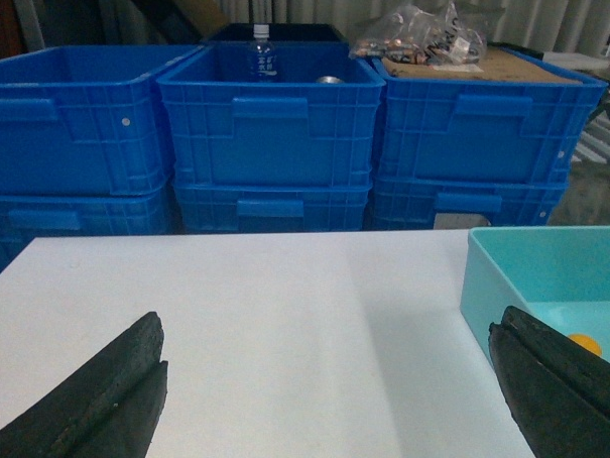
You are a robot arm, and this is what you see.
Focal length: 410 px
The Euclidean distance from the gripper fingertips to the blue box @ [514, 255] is 0.409 metres.
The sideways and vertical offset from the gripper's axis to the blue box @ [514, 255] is 0.228 metres to the right and 0.182 metres down.
